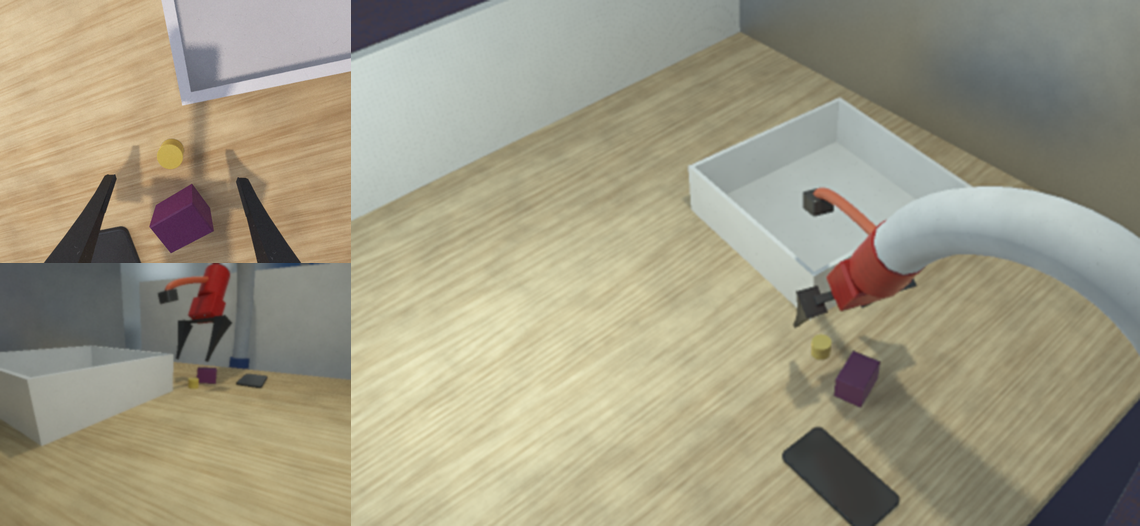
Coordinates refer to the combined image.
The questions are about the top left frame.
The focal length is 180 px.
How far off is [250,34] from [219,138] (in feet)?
0.36

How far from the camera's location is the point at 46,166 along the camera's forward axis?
227 millimetres

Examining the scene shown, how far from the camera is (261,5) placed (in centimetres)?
16.6

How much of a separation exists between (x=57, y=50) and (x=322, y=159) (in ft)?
1.03

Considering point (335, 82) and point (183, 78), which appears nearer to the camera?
point (183, 78)

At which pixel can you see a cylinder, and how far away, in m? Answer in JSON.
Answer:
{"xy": [171, 153], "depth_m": 0.184}

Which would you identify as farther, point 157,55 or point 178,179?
point 178,179

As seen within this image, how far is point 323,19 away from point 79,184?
12.52 inches

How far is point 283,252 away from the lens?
9.3 cm

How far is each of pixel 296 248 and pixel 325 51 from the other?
22.9 cm

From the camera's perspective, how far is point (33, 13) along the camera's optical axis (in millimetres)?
188

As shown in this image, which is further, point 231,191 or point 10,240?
point 10,240

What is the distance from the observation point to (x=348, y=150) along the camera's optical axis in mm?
191

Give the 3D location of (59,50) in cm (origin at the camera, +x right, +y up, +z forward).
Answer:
(-12.6, 8.8, 19.4)

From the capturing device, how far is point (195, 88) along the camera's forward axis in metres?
0.19

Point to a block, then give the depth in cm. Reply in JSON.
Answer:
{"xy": [182, 219], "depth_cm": 18.1}

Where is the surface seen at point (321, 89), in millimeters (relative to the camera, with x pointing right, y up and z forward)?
(148, 42, 180)

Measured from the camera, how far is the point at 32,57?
0.20 m

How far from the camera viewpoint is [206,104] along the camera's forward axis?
0.633ft
